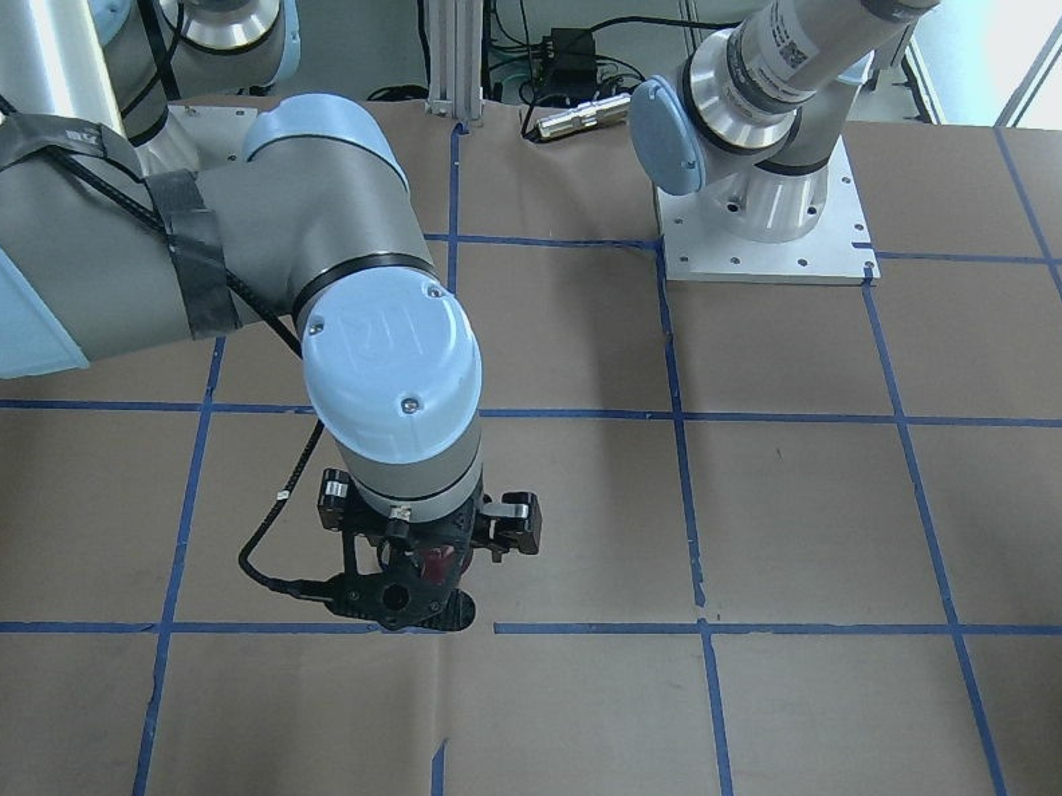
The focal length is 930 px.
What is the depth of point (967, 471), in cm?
96.4
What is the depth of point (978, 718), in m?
0.83
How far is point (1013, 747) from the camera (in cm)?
82.8
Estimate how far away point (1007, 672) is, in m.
0.86
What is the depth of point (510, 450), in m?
0.95
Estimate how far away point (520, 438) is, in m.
0.96
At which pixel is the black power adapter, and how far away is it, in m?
(565, 60), 2.286 m
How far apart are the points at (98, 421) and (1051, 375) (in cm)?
102.1
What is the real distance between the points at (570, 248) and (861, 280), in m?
0.34
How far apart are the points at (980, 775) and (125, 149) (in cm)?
79.9
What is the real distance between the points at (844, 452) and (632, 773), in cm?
41.1
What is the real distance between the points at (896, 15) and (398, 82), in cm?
176.0
